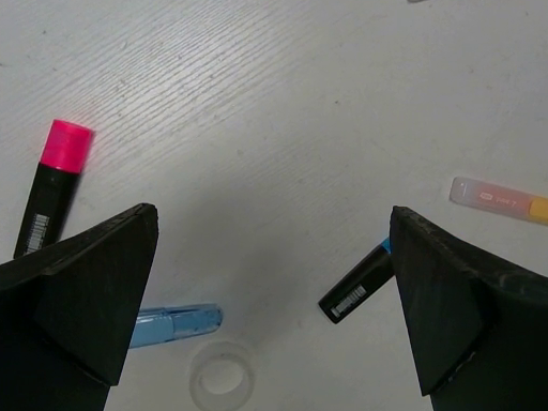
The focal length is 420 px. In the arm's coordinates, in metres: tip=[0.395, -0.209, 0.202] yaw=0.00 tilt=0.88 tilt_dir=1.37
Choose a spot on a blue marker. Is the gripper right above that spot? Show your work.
Blue marker: at (172, 323)
Going straight down, the gripper lands at: (225, 182)
Error right in the image ≈ -0.041 m
Error up in the image ≈ -0.107 m
Image right, in the arm's axes = (cos(yaw), sin(yaw)) = (cos(0.00), sin(0.00)) = (1.000, 0.000)
Image up, in the arm's axes = (-sin(yaw), cos(yaw)) = (0.000, 1.000)
Move = error right · image right + error up · image up = -0.041 · (1.000, 0.000) + (-0.107) · (0.000, 1.000) = (-0.041, -0.107) m
Target = tip + move = (0.395, -0.209) + (-0.041, -0.107) = (0.354, -0.316) m
Length of the move = √((-0.041)² + (-0.107)²) = 0.115 m
Lined up (within 0.02 m)? 0.115 ≥ 0.02, so no
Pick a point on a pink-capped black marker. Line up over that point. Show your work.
Pink-capped black marker: at (55, 185)
Going straight down, the gripper lands at: (225, 182)
Error right in the image ≈ -0.120 m
Error up in the image ≈ 0.000 m
Image right, in the arm's axes = (cos(yaw), sin(yaw)) = (cos(0.00), sin(0.00)) = (1.000, 0.000)
Image up, in the arm's axes = (-sin(yaw), cos(yaw)) = (0.000, 1.000)
Move = error right · image right + error up · image up = -0.120 · (1.000, 0.000) + 0.000 · (0.000, 1.000) = (-0.120, 0.000) m
Target = tip + move = (0.395, -0.209) + (-0.120, 0.000) = (0.275, -0.209) m
Length of the move = √((-0.120)² + 0.000²) = 0.120 m
Lined up to begin with (within 0.02 m)? 0.120 ≥ 0.02, so no
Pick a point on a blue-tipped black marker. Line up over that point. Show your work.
Blue-tipped black marker: at (358, 284)
Going straight down, the gripper lands at: (225, 182)
Error right in the image ≈ 0.108 m
Error up in the image ≈ -0.085 m
Image right, in the arm's axes = (cos(yaw), sin(yaw)) = (cos(0.00), sin(0.00)) = (1.000, 0.000)
Image up, in the arm's axes = (-sin(yaw), cos(yaw)) = (0.000, 1.000)
Move = error right · image right + error up · image up = 0.108 · (1.000, 0.000) + (-0.085) · (0.000, 1.000) = (0.108, -0.085) m
Target = tip + move = (0.395, -0.209) + (0.108, -0.085) = (0.503, -0.294) m
Length of the move = √(0.108² + (-0.085)²) = 0.137 m
Lined up to begin with (within 0.02 m)? 0.137 ≥ 0.02, so no
